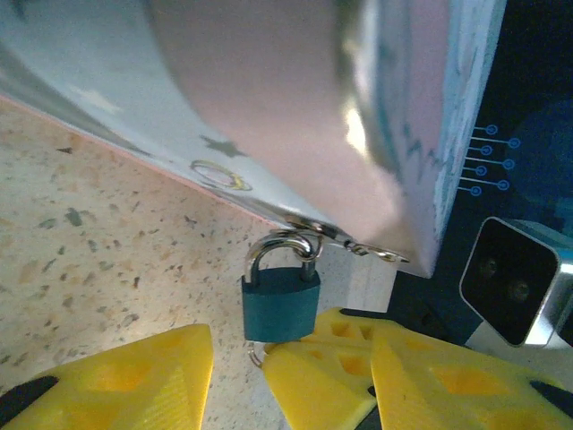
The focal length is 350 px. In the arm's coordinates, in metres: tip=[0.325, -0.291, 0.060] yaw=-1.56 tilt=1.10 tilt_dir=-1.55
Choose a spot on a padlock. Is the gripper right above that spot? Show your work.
Padlock: pixel (279, 295)
Going straight down, the gripper lands at: (159, 289)
Offset right in the image: about 0.017 m
Offset up in the image: about -0.001 m
Image right, in the arm's axes = (cos(yaw), sin(yaw)) = (cos(-1.56), sin(-1.56)) = (0.011, -1.000)
Image up, in the arm's axes = (-sin(yaw), cos(yaw)) = (1.000, 0.011)
Move = offset right * image right + offset up * image up = 0.017 * (0.011, -1.000) + (-0.001) * (1.000, 0.011) = (-0.001, -0.017) m
Goal = tip + move = (0.325, -0.291) + (-0.001, -0.017) = (0.324, -0.308) m
Length of the move = sqrt((-0.001)^2 + (-0.017)^2) = 0.017 m
Lined up (within 0.02 m)? 0.017 < 0.02, so yes
